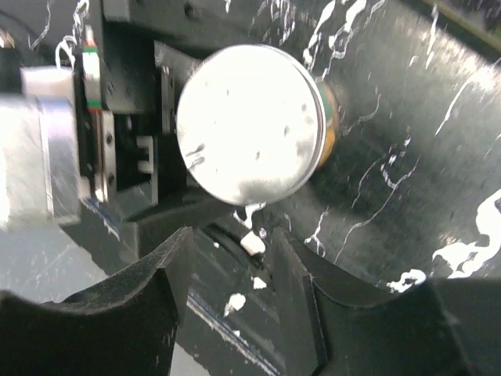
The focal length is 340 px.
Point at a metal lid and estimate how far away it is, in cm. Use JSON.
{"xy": [250, 131], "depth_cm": 17.5}
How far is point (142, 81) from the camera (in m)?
0.177
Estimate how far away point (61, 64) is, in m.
0.317
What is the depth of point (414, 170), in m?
0.206
